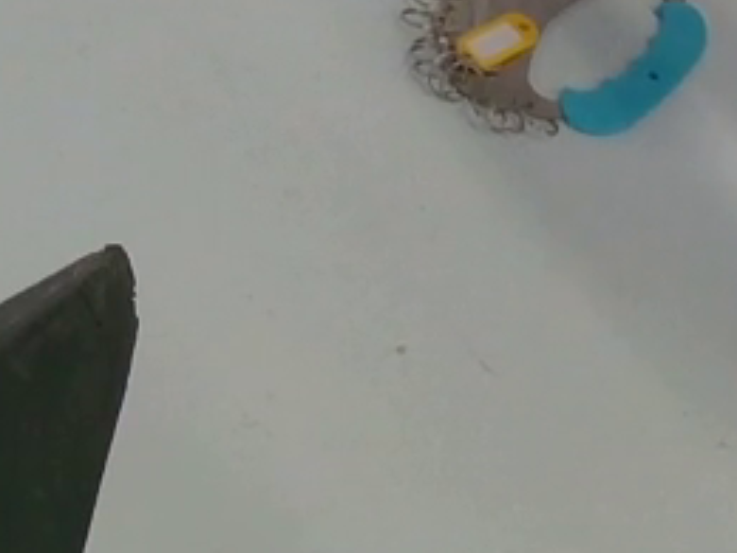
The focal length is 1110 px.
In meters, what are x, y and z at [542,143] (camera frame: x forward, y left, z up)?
(0.533, -0.085, 0.065)

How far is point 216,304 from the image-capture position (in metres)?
0.467

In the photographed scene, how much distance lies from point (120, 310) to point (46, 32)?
39.9 centimetres

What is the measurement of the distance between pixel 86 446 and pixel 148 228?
0.347 meters

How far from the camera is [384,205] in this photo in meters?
0.502

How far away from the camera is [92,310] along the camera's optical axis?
0.138m

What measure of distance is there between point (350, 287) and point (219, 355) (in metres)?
0.063

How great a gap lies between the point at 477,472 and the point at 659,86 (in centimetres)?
23.2

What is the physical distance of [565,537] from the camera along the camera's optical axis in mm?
445

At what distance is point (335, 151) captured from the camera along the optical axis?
1.676 ft

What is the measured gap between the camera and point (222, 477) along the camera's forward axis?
1.426ft

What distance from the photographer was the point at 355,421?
454 mm

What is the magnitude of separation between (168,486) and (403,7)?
0.875ft

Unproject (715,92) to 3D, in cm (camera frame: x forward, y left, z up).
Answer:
(56.7, -18.4, 9.7)

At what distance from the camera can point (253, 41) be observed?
53.3cm

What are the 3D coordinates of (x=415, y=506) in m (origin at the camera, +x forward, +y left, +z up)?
(0.442, -0.019, -0.088)

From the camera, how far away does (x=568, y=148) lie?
534 mm
